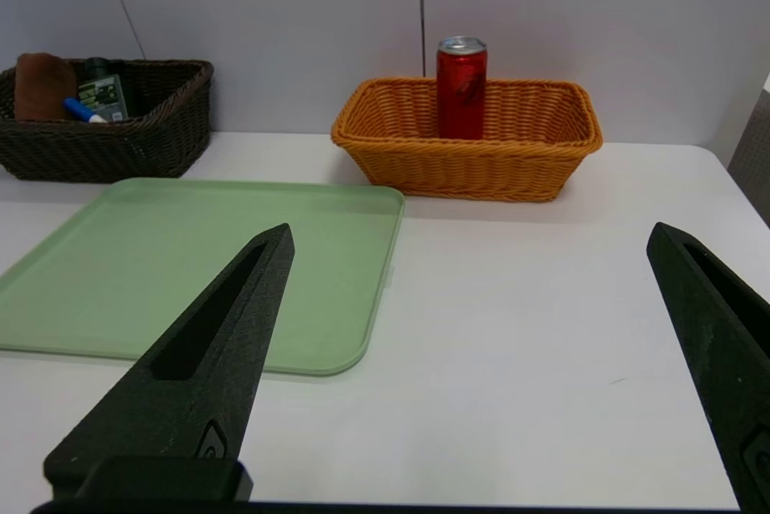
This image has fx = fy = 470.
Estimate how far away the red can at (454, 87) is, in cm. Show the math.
True span: about 5.4 cm
Endpoints: (437, 87), (485, 88)
Span in the image = sqrt((485 - 437)^2 + (88 - 87)^2) = 48 px
Distance from the camera = focal length * true span / span in the image = 470 * 5.4 / 48 = 52.9 cm
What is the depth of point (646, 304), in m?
0.427
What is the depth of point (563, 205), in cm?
54.8
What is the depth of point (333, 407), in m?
0.352
